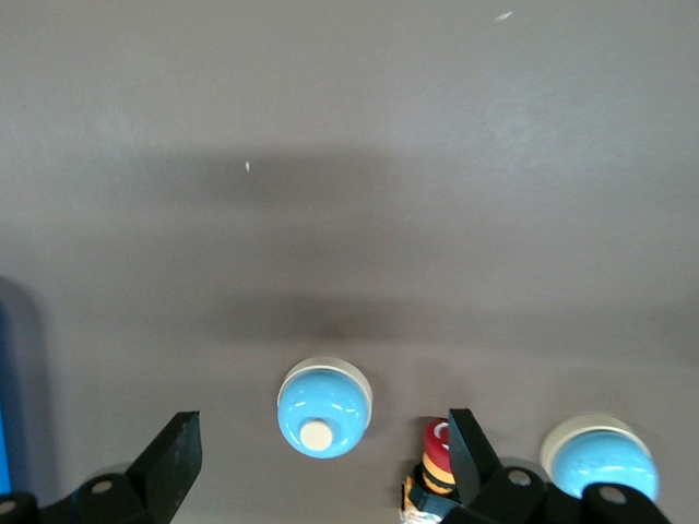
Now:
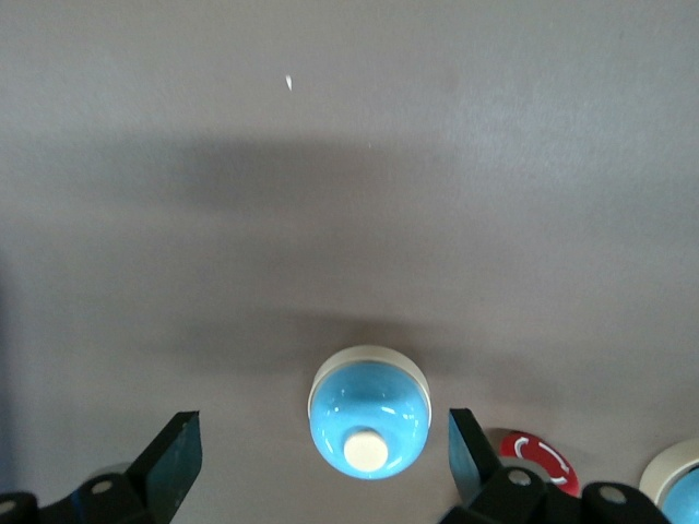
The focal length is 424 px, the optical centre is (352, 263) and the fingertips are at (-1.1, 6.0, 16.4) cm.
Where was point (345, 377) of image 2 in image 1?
[305, 381]
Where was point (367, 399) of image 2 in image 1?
[320, 398]
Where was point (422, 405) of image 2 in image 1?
[362, 402]
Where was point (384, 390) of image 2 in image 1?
[333, 391]
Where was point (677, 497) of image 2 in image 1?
[560, 461]
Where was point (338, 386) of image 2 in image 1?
[298, 388]
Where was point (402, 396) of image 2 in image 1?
[346, 396]
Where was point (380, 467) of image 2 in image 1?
[326, 448]
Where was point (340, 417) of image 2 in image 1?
[298, 410]
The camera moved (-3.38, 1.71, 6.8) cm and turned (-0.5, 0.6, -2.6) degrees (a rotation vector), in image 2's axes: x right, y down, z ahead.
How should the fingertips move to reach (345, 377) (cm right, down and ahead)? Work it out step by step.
Match in image 1: (305, 381)
Lens distortion: small
Corrected for the turn = (305, 381) rotated by (0.5, -0.6, 2.6) degrees = (295, 375)
Disparity in x = 295 - 345 = -50 px
Pixels from centre = 295 - 352 = -57 px
Depth = (focal length × move right - pixels from centre × move ahead) / disparity = (424 × (-3.38) - (-57) × 6.8) / (-50) = (-1433.12 - (-387.6)) / (-50) = -1045.52 / (-50) = 20.9 cm
Right of the camera = (x - centre x) × depth / focal length = (345 - 352) × 20.9 / 424 = -0.3 cm
Down from the camera = (y - centre y) × depth / focal length = (377 - 263) × 20.9 / 424 = 5.6 cm
Offset = (right, down, depth) - fingertips = (-0.3, 5.6, 20.9) - (-1.1, 6.0, 16.4) = (0.8, -0.4, 4.5) cm
Would the fingertips close on that exact spot? no
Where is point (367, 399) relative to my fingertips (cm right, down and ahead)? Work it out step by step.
Match in image 1: (320, 398)
Lens distortion: small
Corrected for the turn = (320, 398) rotated by (0.5, -0.6, 2.6) degrees = (310, 392)
Disparity in x = 310 - 367 = -57 px
Pixels from centre = 310 - 352 = -42 px
Depth = (focal length × move right - pixels from centre × move ahead) / disparity = (424 × (-3.38) - (-42) × 6.8) / (-57) = (-1433.12 - (-285.6)) / (-57) = -1147.52 / (-57) = 20.1 cm
Right of the camera = (x - centre x) × depth / focal length = (367 - 352) × 20.1 / 424 = 0.7 cm
Down from the camera = (y - centre y) × depth / focal length = (399 - 263) × 20.1 / 424 = 6.4 cm
Offset = (right, down, depth) - fingertips = (0.7, 6.4, 20.1) - (-1.1, 6.0, 16.4) = (1.8, 0.4, 3.7) cm
Would the fingertips close on that exact spot? no
